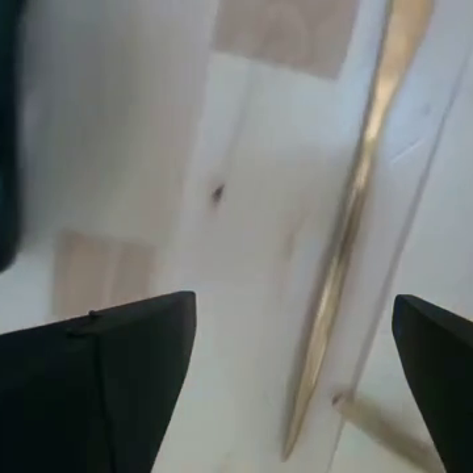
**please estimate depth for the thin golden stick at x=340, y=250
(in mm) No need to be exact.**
approx. 169 mm

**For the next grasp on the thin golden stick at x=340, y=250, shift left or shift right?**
right

